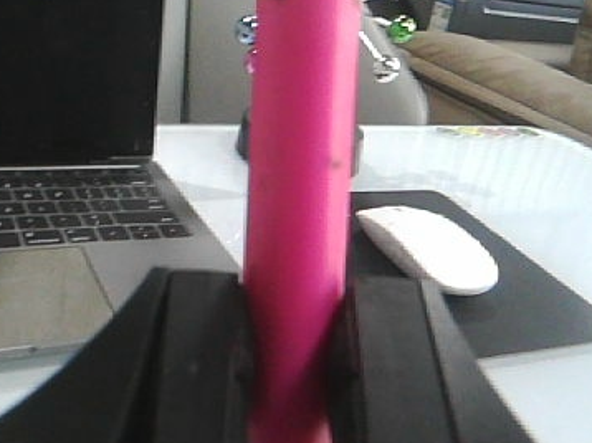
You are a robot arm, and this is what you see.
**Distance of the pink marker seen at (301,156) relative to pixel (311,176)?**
About 0.003 m

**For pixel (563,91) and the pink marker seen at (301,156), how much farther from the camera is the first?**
About 1.292 m

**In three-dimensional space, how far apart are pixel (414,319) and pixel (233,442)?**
About 0.030 m

